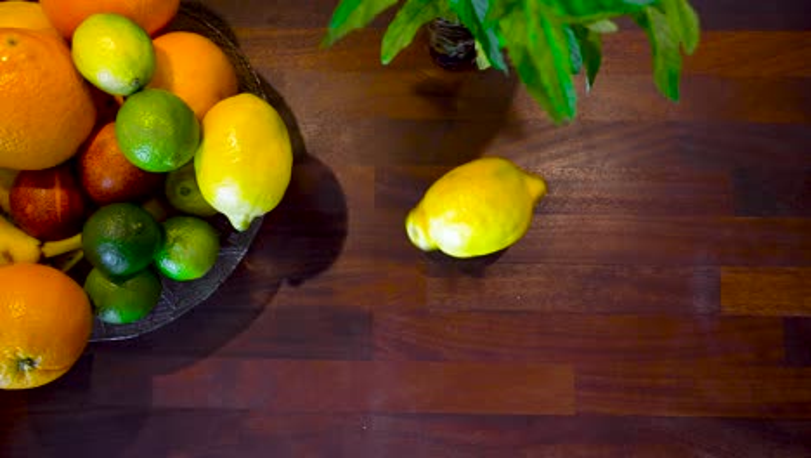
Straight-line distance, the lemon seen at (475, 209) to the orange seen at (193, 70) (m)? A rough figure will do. 0.20 m
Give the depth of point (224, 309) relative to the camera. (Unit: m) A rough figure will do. 0.90 m
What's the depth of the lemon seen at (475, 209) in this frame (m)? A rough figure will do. 0.82 m
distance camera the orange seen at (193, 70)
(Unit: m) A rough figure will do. 0.80 m
